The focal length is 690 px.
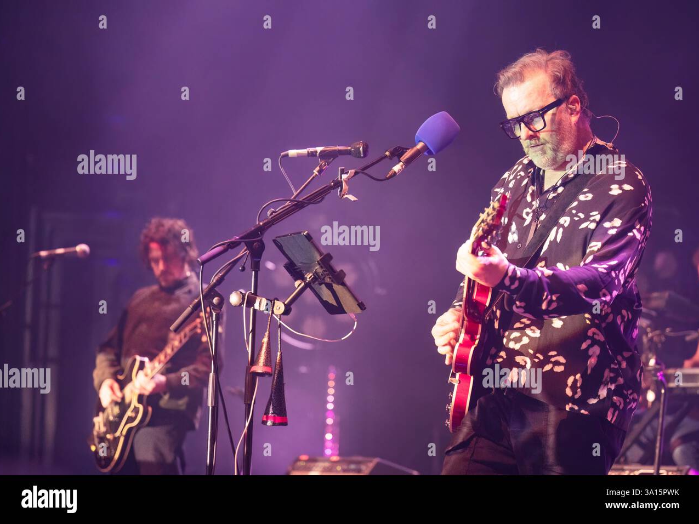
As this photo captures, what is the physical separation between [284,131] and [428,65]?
3.81 feet

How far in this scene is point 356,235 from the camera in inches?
208

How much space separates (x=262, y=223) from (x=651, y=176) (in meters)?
3.55

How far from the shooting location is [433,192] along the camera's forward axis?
17.1 feet

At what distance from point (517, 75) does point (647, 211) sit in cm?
72

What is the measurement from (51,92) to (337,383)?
10.1 feet

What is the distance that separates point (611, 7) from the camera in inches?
185

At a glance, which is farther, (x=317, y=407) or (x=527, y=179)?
(x=317, y=407)

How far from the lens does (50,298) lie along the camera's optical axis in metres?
5.32

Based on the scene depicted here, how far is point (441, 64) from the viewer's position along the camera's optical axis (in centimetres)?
502

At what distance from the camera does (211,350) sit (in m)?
2.46

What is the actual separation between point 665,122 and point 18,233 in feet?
15.5

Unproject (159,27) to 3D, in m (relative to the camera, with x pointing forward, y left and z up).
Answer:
(5.13, 1.41, 1.74)

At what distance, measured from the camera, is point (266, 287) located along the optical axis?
538cm

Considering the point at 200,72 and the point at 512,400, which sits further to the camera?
the point at 200,72

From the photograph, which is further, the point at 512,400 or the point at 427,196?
the point at 427,196

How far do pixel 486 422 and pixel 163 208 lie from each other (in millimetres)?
3730

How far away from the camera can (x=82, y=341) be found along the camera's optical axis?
213 inches

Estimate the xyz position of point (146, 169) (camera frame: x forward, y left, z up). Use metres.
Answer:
(5.29, 1.56, 0.71)

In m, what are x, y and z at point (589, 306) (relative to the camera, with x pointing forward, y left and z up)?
(2.08, -0.72, -0.13)

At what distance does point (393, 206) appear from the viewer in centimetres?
525
